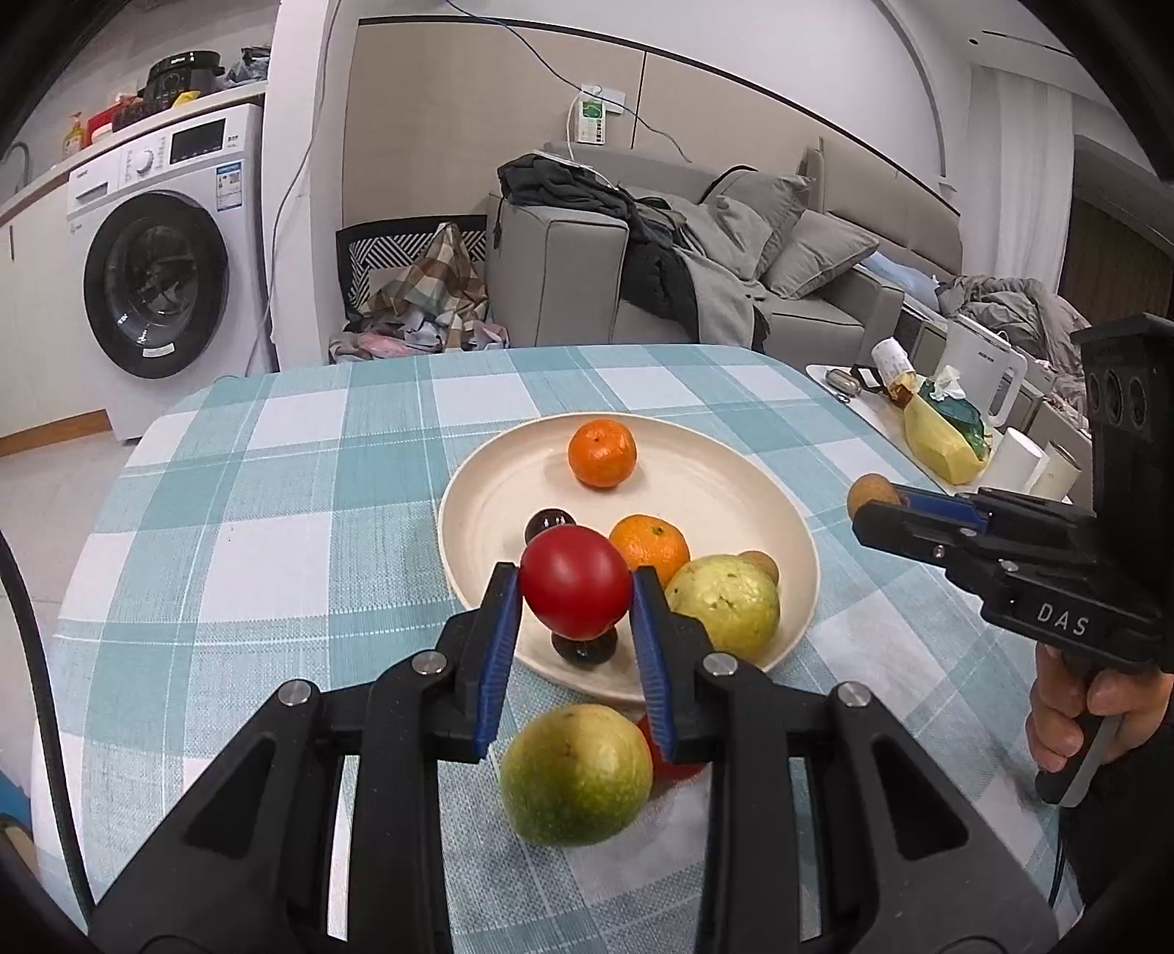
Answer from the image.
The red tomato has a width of 0.030 m.
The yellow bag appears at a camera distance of 0.495 m.
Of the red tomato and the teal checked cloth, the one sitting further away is the teal checked cloth.
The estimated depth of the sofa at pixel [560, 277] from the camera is 0.885 m.
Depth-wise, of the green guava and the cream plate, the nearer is the green guava.
